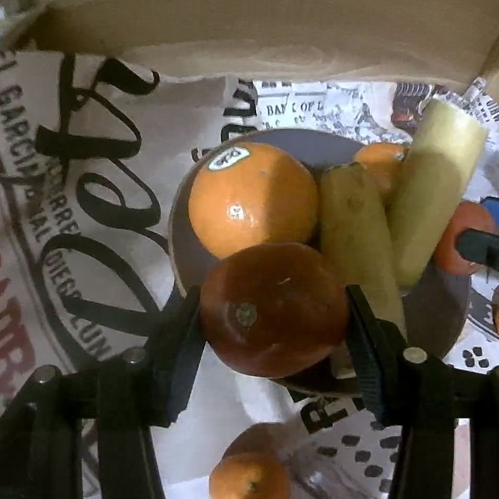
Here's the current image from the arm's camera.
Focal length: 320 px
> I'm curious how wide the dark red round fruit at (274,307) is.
Approximately 1.8 inches.
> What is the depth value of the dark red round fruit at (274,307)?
Approximately 3.4 inches.
